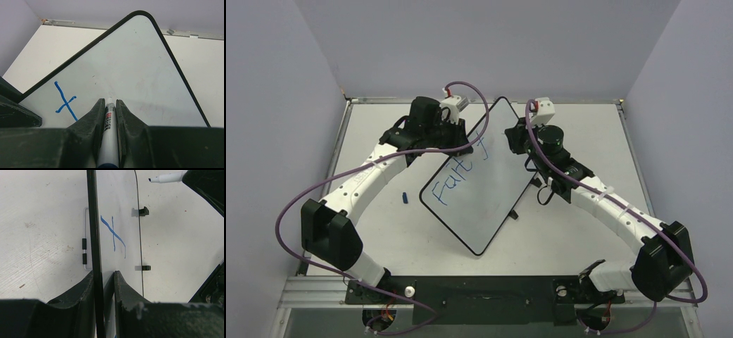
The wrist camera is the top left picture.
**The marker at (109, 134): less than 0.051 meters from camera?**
No.

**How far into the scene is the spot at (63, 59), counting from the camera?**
0.58 meters or so.

